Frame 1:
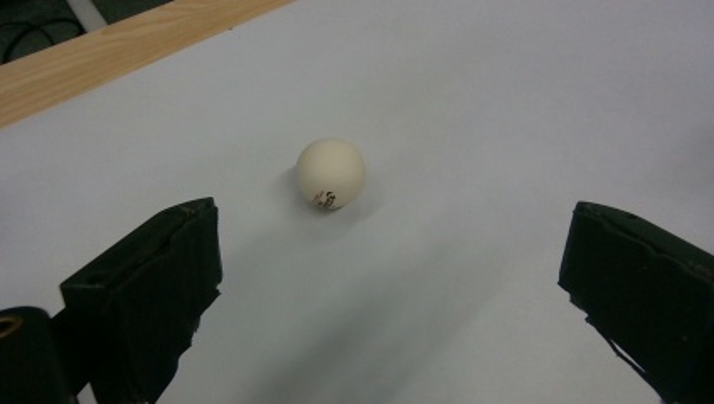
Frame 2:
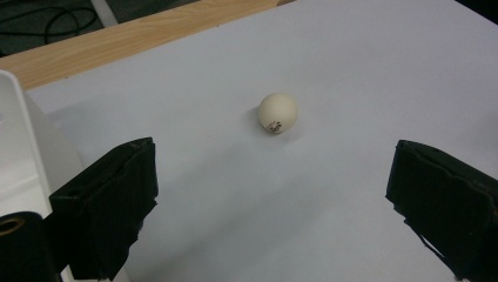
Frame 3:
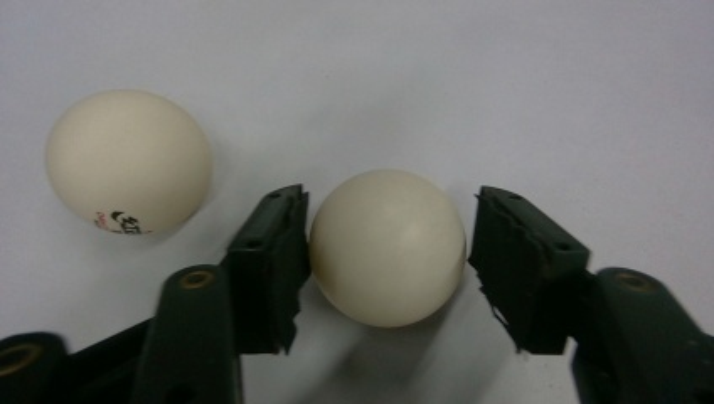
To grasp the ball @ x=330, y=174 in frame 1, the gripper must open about 38 millimetres.
